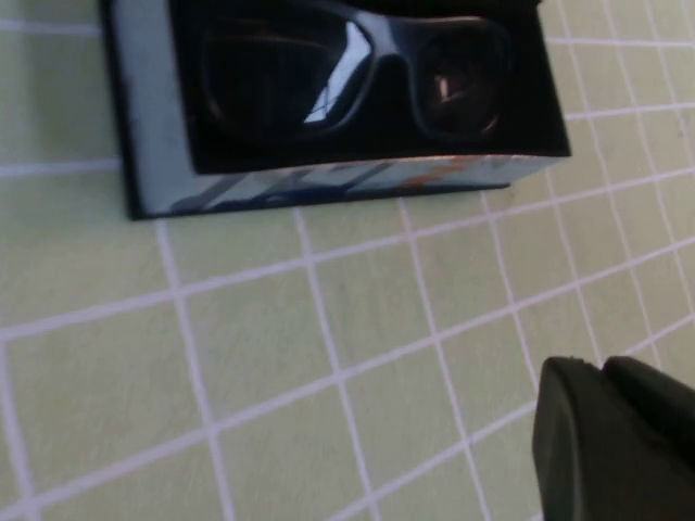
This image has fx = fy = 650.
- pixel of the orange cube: Not in frame.
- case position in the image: (153, 121)
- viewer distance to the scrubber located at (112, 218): Not in view.
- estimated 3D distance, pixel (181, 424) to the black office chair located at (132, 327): Not visible.
